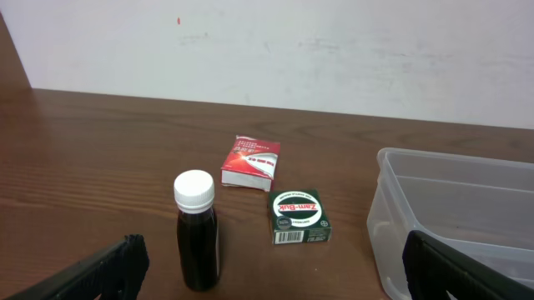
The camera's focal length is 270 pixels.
(1) Which way is the dark green Zam-Buk box at pixel (299,219) from the gripper, left or right?
Options: right | left
Solution: right
(2) L/R offset to the bottle at pixel (197,229) from the tips?
Options: left by 0.05 m | right by 0.05 m
Solution: left by 0.05 m
(3) How far to go forward till I'm level with the dark green Zam-Buk box at pixel (299,219)?
Options: 0.26 m | 0.10 m | 0.16 m | 0.06 m
Solution: 0.16 m
